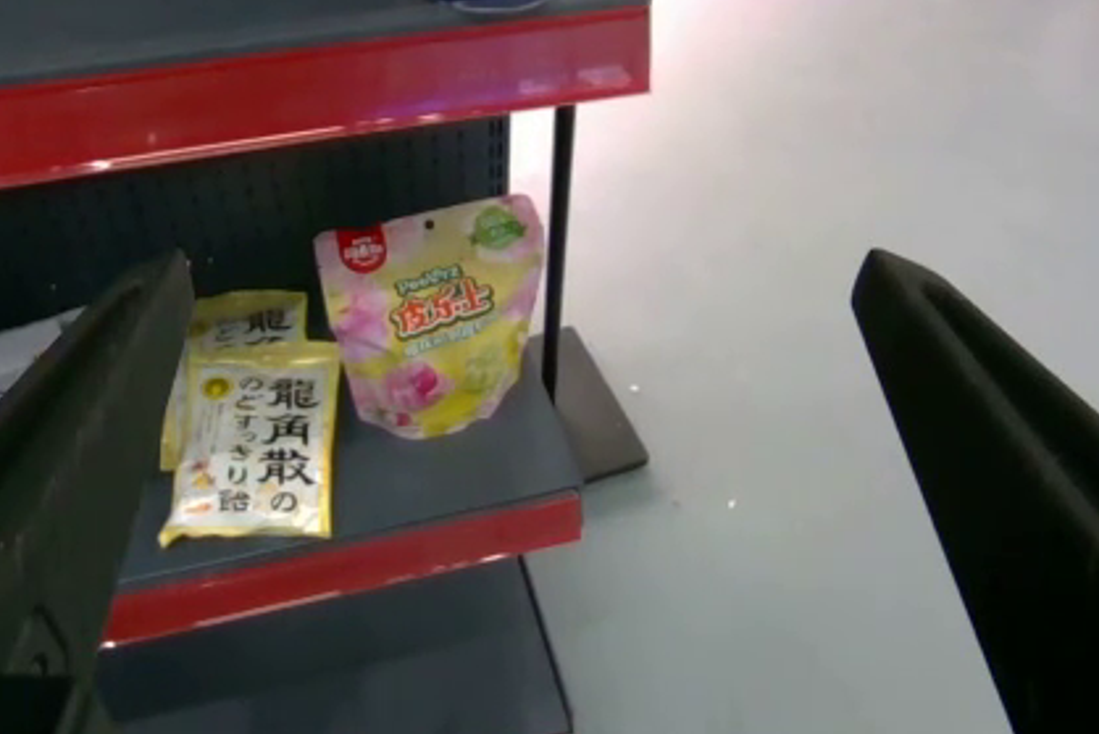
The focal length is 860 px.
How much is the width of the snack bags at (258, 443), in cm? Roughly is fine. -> 12
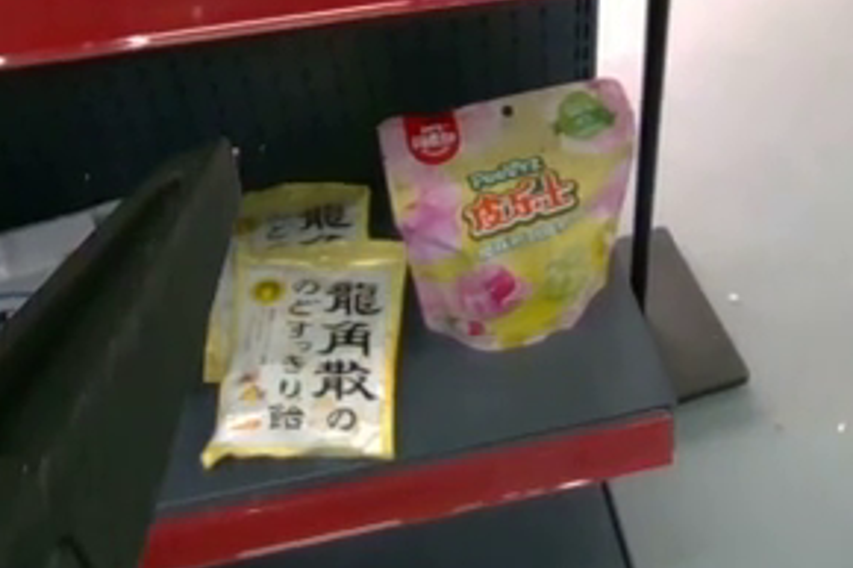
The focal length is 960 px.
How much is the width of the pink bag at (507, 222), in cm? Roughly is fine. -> 16
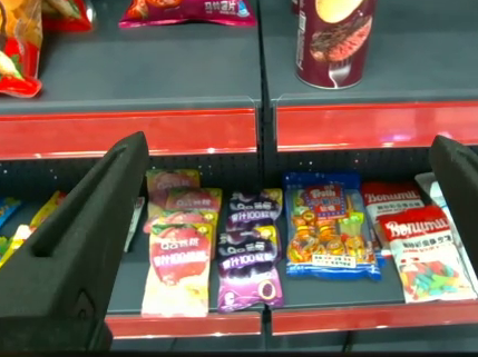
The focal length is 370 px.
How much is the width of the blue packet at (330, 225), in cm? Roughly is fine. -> 15
